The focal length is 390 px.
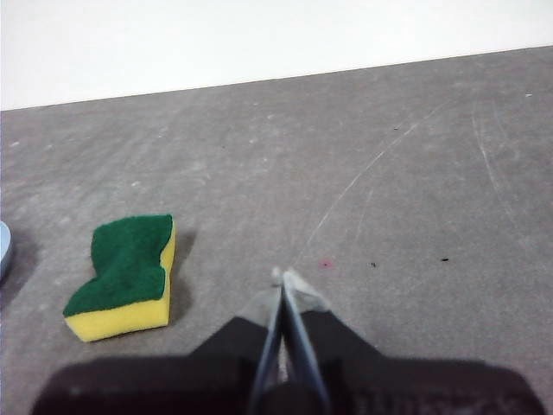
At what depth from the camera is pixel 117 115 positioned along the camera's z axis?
2.260ft

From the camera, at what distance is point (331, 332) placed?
0.295ft

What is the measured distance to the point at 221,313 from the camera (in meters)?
0.281

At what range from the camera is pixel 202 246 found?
0.348 metres

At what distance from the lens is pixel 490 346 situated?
23.2cm

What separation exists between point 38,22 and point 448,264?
811mm

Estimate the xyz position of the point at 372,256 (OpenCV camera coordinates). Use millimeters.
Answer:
(71, 40, 309)

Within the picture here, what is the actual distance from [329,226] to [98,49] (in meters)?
0.635

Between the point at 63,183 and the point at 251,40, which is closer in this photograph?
the point at 63,183

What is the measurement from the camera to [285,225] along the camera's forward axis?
0.358 meters

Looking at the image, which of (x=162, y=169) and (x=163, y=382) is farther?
(x=162, y=169)

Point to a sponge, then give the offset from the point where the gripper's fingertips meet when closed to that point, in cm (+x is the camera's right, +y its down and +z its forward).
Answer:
[125,275], offset (-11.1, 2.3, 14.3)

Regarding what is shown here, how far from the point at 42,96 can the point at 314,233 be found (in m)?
0.730

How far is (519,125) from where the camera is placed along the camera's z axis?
45.5 cm

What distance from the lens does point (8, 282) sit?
0.343 meters

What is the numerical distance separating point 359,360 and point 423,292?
23.3 centimetres

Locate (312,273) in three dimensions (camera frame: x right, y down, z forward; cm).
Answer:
(2.2, 5.2, 30.2)

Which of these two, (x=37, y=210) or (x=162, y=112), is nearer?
(x=37, y=210)
